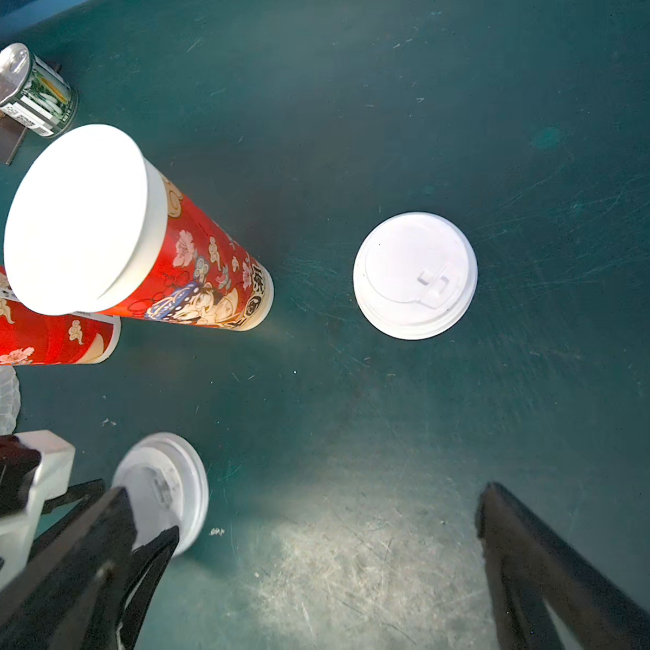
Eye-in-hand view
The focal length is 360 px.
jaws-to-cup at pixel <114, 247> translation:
left 8.3 cm, up 3.7 cm and forward 9.3 cm
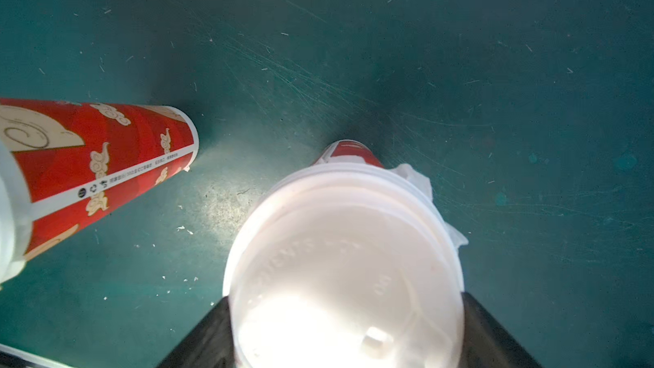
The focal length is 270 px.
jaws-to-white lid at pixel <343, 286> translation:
right 0.1 cm, up 2.1 cm and back 0.6 cm
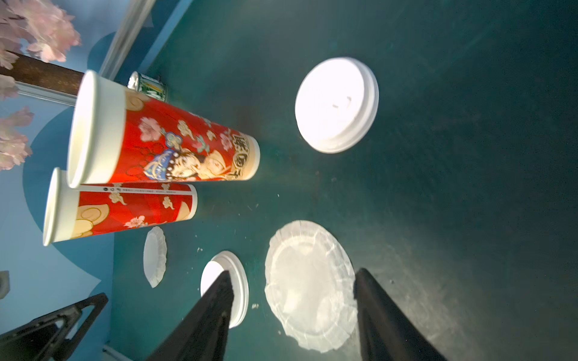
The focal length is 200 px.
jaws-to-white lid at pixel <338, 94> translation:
right 4.7 cm, up 6.1 cm and forward 14.9 cm
